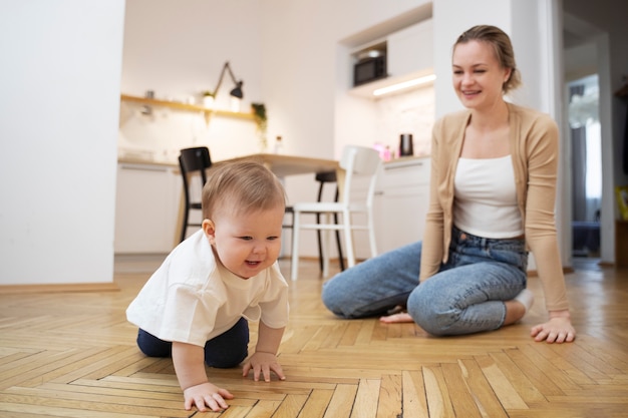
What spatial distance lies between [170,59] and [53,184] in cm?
375

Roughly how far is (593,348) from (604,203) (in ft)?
13.9

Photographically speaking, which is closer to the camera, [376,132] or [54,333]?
[54,333]

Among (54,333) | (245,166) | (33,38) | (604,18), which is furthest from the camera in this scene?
(604,18)

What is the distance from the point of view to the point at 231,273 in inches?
36.4

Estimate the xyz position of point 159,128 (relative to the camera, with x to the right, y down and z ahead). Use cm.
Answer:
(-170, -88, 580)

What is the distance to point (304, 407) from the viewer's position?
0.84 m

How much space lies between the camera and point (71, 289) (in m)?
2.55

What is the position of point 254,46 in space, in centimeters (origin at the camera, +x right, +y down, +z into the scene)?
(-74, -202, 655)

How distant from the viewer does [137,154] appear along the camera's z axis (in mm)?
5633

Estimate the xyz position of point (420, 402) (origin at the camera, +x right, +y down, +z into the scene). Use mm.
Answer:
(175, 317, 866)

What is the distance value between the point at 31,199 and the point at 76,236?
262 millimetres

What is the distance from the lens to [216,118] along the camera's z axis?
6180mm

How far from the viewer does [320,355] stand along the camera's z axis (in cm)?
123

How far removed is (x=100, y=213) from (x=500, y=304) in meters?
1.95

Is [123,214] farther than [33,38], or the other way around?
[123,214]

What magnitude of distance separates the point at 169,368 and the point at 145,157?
490 cm

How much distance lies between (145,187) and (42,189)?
2.72 metres

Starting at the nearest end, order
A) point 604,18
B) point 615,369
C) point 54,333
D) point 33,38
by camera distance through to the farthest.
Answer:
point 615,369, point 54,333, point 33,38, point 604,18

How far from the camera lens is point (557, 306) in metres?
1.47

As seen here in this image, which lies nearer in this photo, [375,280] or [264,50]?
[375,280]

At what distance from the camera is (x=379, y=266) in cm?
175

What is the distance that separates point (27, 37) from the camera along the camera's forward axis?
251 centimetres
